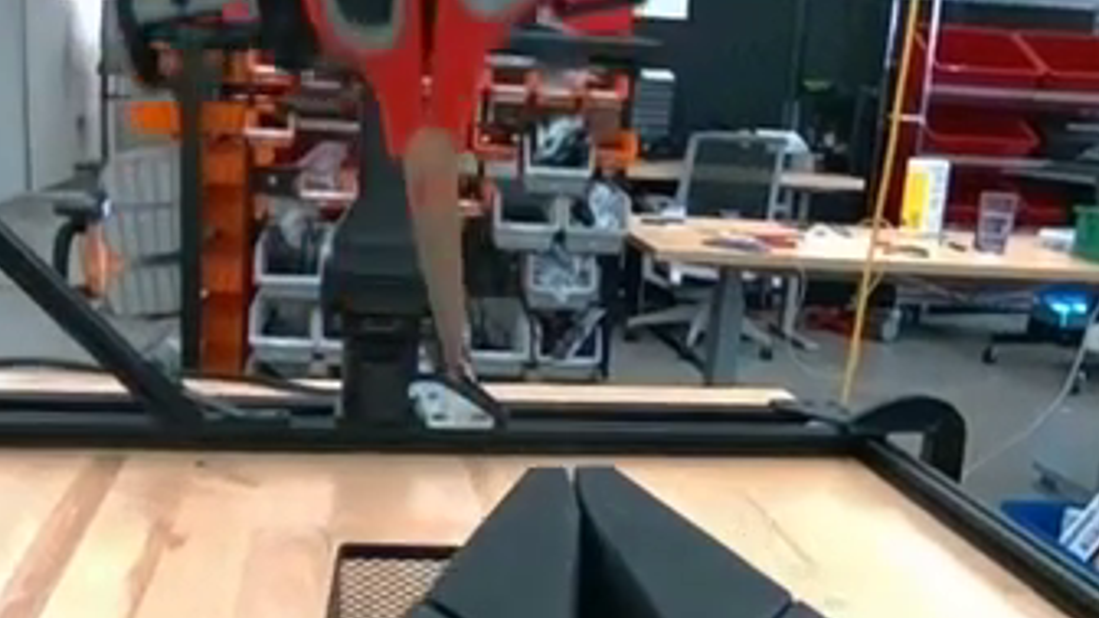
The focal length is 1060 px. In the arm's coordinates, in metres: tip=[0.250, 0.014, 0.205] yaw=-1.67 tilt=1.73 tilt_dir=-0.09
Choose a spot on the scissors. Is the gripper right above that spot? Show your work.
Scissors: at (430, 37)
Spot straight below the gripper: below the image
Error right in the image ≈ -0.022 m
Error up in the image ≈ 0.197 m
Image right, in the arm's axes = (cos(yaw), sin(yaw)) = (cos(-1.67), sin(-1.67)) = (-0.099, -0.995)
Image up, in the arm's axes = (-sin(yaw), cos(yaw)) = (0.995, -0.099)
Move = error right * image right + error up * image up = -0.022 * (-0.099, -0.995) + 0.197 * (0.995, -0.099) = (0.198, 0.002) m
New position = tip + move = (0.250, 0.014) + (0.198, 0.002) = (0.448, 0.016) m
Distance to move = sqrt(0.198^2 + 0.002^2) = 0.198 m
Lined up (within 0.02 m)? 0.198 >= 0.02, so no
